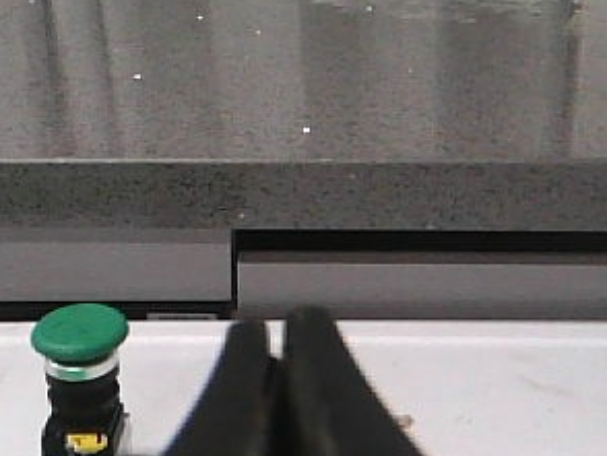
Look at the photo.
the spot at (176,269) depth: 56 centimeters
the spot at (583,446) depth: 47 centimeters
the spot at (409,213) depth: 54 centimeters
the spot at (480,351) depth: 55 centimeters
the spot at (34,283) depth: 57 centimeters
